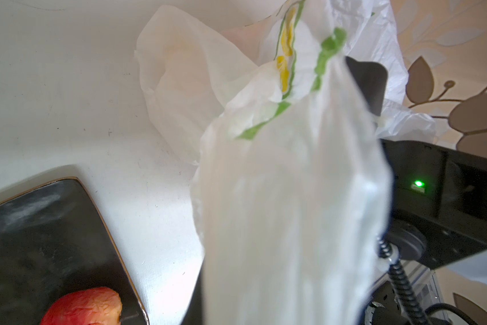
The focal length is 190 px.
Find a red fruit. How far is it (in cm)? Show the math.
Pixel: (92, 306)
Opposite edges: (51, 306), (121, 306)
Size in pixels = 121 - 51 = 70 px
Actual size ≈ 6.7 cm
Depth = focal length · actual size / size in pixels = 190 · 6.7 / 70 = 18.2 cm
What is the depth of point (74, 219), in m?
0.22
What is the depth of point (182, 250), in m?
0.27
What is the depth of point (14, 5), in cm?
23.8
